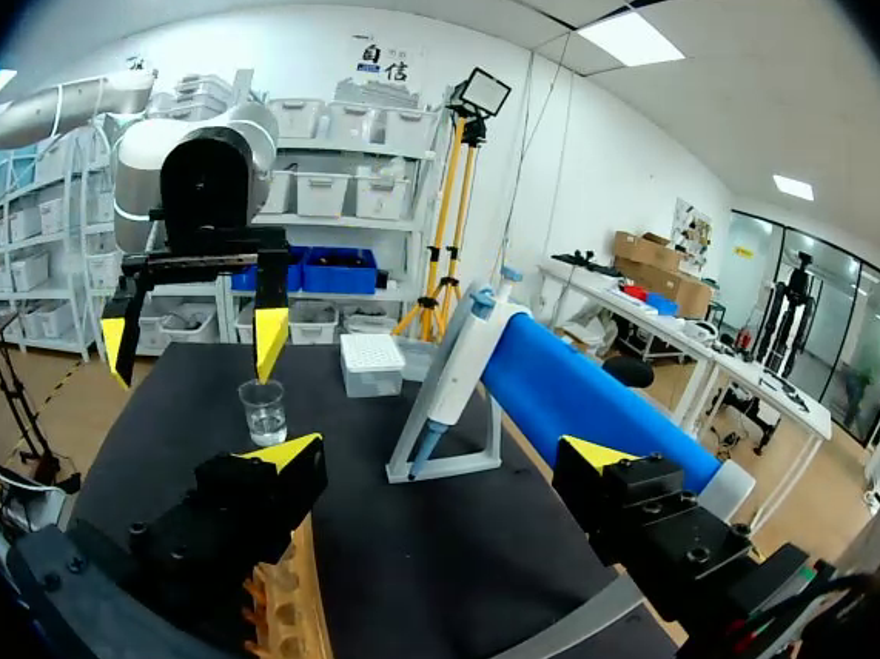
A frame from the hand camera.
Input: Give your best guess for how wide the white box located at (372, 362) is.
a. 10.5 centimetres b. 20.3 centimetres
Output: a
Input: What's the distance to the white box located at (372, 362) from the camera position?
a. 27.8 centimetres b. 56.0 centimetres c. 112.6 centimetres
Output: b
